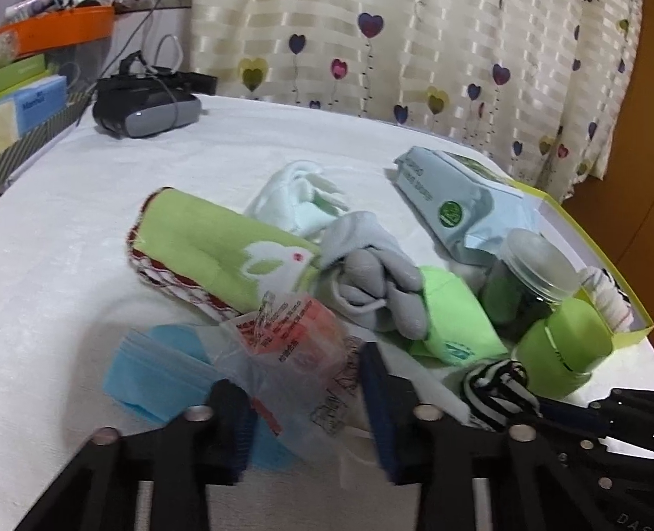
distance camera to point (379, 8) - 0.55 m.
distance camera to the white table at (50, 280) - 0.15 m.
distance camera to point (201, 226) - 0.16 m.
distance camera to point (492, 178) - 0.25 m.
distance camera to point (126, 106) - 0.29 m.
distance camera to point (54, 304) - 0.14 m.
